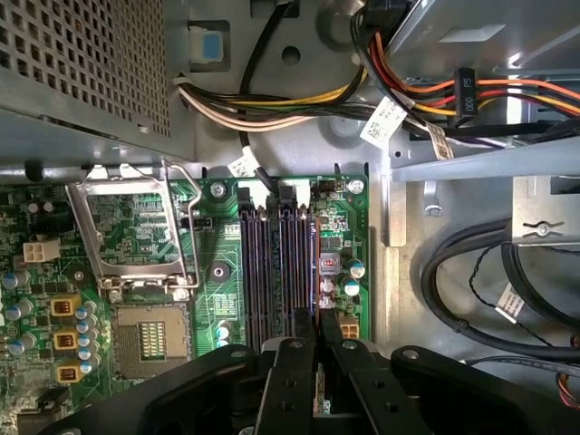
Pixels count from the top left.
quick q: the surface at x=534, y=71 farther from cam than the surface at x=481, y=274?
no
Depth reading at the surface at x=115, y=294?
19.0 cm.
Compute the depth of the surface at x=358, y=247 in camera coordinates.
Maybe 19.2 cm.
